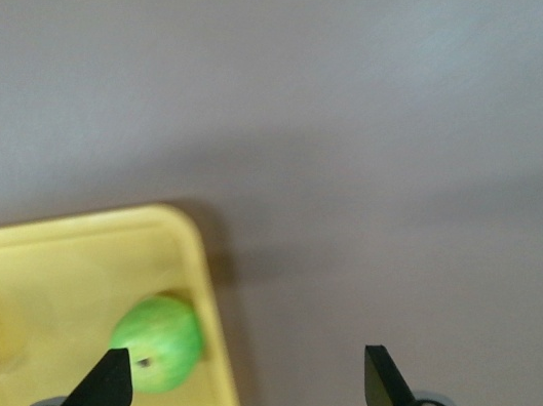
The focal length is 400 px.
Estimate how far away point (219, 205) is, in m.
0.35
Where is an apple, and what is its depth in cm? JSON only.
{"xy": [159, 331], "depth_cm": 33.0}
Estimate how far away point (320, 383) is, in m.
0.39
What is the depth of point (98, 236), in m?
0.38
